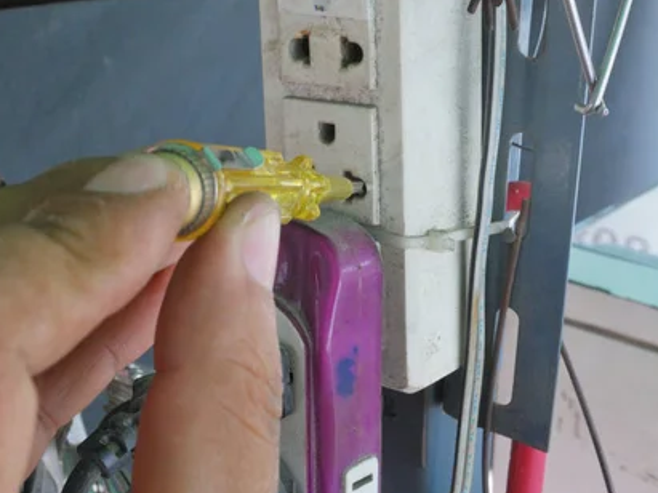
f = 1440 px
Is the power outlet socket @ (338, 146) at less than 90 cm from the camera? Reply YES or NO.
YES.
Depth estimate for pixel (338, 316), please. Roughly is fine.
39 cm.
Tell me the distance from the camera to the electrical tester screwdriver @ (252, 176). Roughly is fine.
38 cm.
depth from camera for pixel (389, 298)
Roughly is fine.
41 cm.
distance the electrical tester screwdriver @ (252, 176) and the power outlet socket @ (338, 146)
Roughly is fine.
4 cm.
